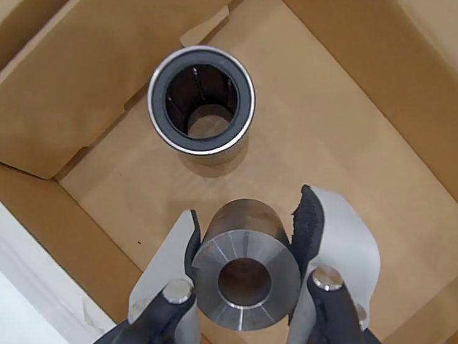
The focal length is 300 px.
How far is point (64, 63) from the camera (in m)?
0.153
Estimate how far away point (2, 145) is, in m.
0.163
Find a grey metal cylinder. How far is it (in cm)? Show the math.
Pixel: (245, 266)
Opposite edges: (195, 272), (294, 258)
Span in the image = √((294 - 195)² + (272 - 258)²) = 100 px
Physical span ≈ 3.5 cm
Depth = focal length · physical span / span in the image = 300 · 3.5 / 100 = 10.5 cm
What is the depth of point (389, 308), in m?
0.215
